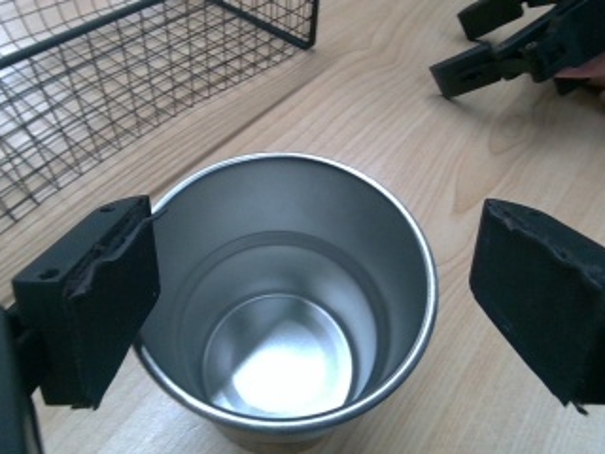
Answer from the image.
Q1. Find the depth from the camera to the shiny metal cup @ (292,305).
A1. Approx. 6.8 in

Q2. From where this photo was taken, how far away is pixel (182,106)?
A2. Approx. 10.3 in

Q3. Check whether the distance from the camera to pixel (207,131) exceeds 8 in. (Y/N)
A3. Y

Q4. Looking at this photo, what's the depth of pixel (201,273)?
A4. Approx. 5.8 in

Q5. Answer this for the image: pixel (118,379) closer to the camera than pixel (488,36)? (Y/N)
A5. Y

